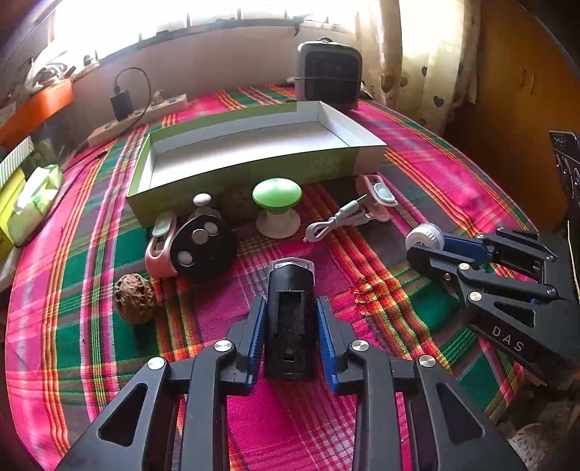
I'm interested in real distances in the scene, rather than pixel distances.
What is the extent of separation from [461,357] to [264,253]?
158 mm

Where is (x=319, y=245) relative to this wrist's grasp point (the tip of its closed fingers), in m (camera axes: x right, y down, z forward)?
(0.022, -0.036, 0.028)

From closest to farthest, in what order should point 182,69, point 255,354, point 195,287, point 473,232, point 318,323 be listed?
point 255,354 → point 318,323 → point 195,287 → point 473,232 → point 182,69

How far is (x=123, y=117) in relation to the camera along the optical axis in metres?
0.334

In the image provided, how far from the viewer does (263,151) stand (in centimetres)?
23.8

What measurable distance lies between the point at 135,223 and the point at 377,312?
0.210m

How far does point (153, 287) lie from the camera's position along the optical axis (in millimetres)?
133

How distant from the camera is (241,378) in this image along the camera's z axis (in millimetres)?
64

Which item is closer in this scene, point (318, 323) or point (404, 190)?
point (318, 323)

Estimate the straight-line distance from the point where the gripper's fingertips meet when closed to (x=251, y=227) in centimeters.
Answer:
6.7

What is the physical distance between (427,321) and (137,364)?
187 millimetres

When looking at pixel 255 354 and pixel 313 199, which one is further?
pixel 313 199

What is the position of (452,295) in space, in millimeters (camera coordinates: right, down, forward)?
(121, 37, 131)

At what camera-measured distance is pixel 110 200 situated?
0.192m

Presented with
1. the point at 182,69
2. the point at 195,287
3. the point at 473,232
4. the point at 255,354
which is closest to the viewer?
the point at 255,354

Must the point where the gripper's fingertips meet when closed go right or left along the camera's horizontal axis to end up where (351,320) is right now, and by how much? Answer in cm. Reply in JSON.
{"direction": "right", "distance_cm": 3.7}

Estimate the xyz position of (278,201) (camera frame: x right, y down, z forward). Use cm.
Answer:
(-0.7, -2.8, 14.1)

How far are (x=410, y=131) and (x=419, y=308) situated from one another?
1.145 feet

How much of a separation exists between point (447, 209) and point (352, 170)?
11.3 centimetres

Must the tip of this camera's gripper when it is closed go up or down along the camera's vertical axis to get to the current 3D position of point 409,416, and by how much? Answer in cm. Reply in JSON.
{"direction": "down", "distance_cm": 2.4}

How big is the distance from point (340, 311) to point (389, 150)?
0.787 feet

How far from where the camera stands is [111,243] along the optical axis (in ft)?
0.509

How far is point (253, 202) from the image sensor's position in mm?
158

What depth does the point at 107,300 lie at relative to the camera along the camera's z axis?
0.402 feet

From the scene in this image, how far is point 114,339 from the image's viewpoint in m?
0.106

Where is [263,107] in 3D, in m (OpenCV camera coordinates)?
(-0.035, -0.186, 0.256)
